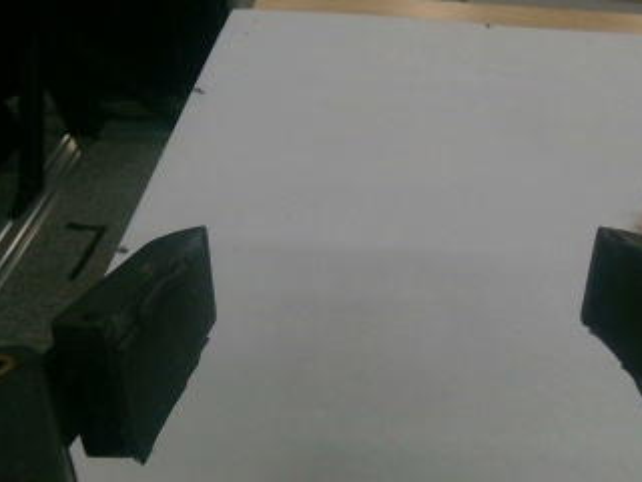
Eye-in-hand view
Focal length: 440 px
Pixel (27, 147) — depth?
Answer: about 108.8 centimeters
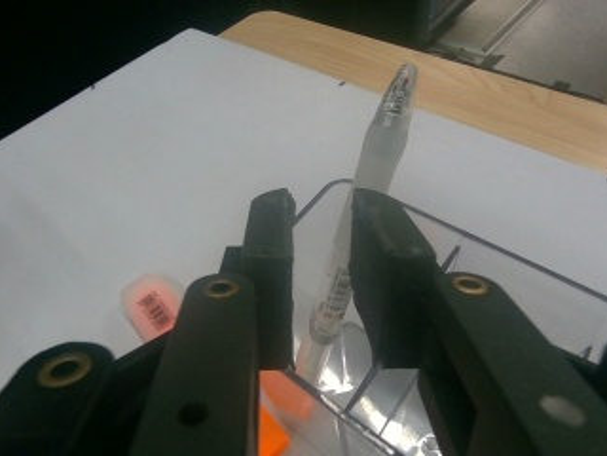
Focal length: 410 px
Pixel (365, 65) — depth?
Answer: about 39.6 centimeters
